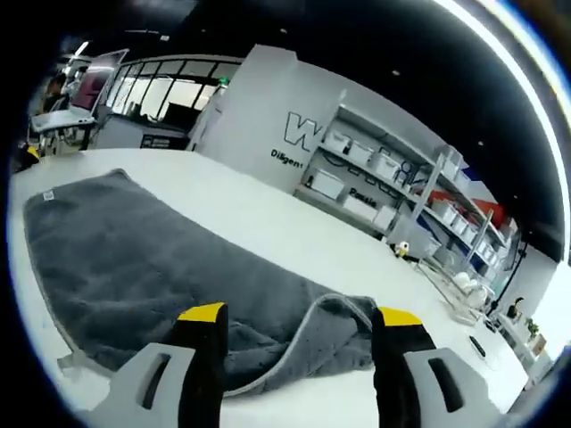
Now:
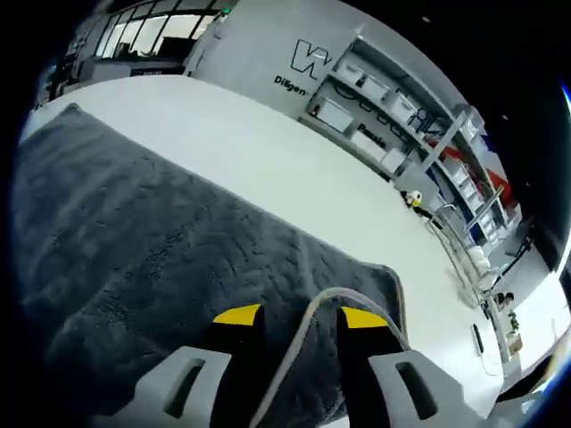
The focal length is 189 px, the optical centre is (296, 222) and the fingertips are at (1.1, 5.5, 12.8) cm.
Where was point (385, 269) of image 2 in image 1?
[367, 298]
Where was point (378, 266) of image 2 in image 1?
[361, 297]
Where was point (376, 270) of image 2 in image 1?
[360, 299]
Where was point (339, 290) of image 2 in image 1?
[336, 295]
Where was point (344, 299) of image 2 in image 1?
[341, 303]
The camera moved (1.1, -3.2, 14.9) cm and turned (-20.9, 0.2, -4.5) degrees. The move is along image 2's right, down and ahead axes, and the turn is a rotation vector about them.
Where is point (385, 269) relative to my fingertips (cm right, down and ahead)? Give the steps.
Match in image 1: (367, 298)
Lens distortion: too large to triangulate
Estimated depth: about 22.9 cm
Right of the camera: about 12.0 cm
Down from the camera: about 6.3 cm
Offset = (right, down, depth) - fingertips = (12.0, 6.3, 22.9) - (1.1, 5.5, 12.8) = (10.9, 0.8, 10.1) cm
Would closing now pinch that exact spot? no
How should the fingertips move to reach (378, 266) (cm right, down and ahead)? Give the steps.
Match in image 1: (361, 297)
Lens distortion: too large to triangulate
Estimated depth: about 23.8 cm
Right of the camera: about 11.3 cm
Down from the camera: about 6.0 cm
Offset = (right, down, depth) - fingertips = (11.3, 6.0, 23.8) - (1.1, 5.5, 12.8) = (10.2, 0.5, 11.0) cm
Would closing now pinch that exact spot? no
